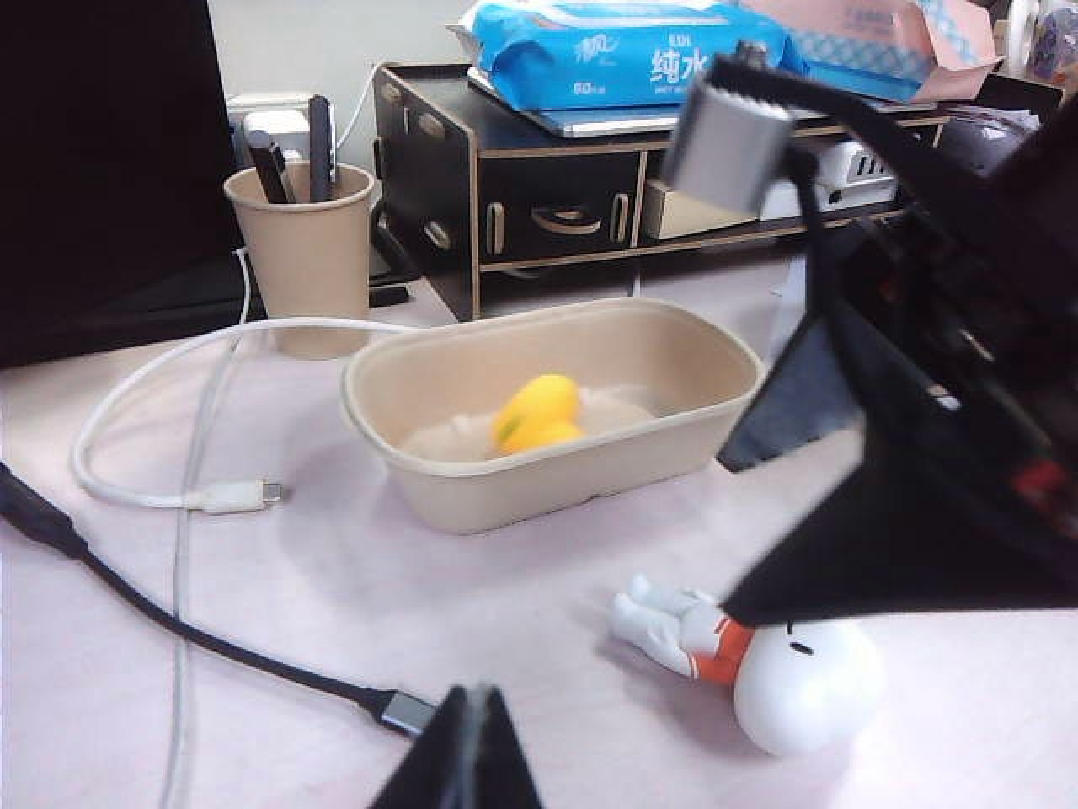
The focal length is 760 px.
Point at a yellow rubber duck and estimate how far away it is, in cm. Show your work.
Location: (541, 412)
Edge pixels: (493, 421), (579, 402)
Span in pixels = √((579 - 493)² + (421 - 402)²) = 88 px
Physical span ≈ 4.1 cm
Distance from the camera = focal length · physical span / span in pixels = 760 · 4.1 / 88 = 35.4 cm
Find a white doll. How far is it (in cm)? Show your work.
Location: (805, 681)
Edge pixels: (644, 651), (876, 701)
Span in pixels = √((876 - 644)² + (701 - 651)²) = 237 px
Physical span ≈ 7.4 cm
Distance from the camera = focal length · physical span / span in pixels = 760 · 7.4 / 237 = 23.7 cm
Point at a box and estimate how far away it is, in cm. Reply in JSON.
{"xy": [679, 378], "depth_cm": 40.4}
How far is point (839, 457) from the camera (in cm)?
37.6
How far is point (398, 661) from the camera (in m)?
0.266
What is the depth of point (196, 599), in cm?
28.6
